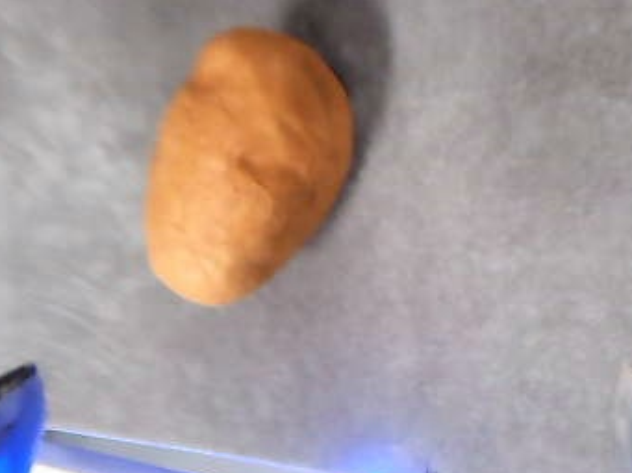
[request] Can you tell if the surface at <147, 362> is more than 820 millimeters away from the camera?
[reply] No.
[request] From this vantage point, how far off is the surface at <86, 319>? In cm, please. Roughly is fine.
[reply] The camera is 40 centimeters from the surface at <86, 319>.
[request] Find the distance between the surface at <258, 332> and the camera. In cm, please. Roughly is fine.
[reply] It's about 33 centimeters away.
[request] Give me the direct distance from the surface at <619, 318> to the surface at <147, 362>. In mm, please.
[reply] It comes to 213 millimeters.
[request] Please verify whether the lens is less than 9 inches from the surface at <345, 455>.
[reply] No.
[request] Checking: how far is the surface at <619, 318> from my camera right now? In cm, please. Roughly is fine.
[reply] 24 centimeters from the camera.
